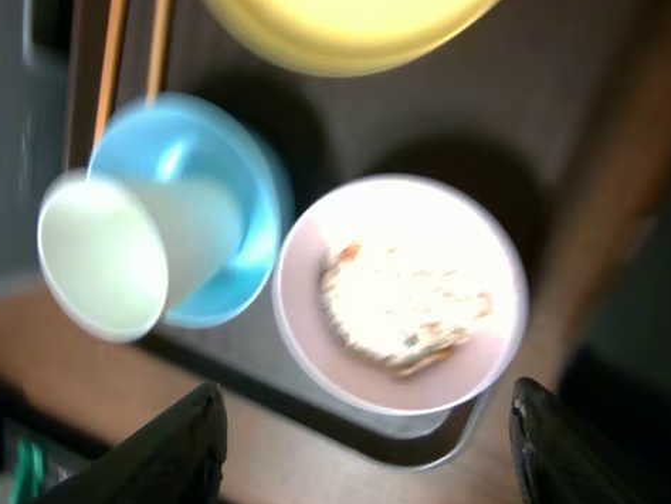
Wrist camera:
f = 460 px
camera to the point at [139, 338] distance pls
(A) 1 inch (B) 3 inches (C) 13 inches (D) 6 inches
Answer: C
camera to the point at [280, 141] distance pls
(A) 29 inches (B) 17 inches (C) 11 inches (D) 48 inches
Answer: C
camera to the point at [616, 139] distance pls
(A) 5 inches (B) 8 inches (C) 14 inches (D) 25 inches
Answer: B
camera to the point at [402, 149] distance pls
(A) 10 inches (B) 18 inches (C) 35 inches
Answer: A
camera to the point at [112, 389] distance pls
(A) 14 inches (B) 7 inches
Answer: A
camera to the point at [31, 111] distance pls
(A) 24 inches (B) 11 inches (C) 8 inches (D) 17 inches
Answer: B
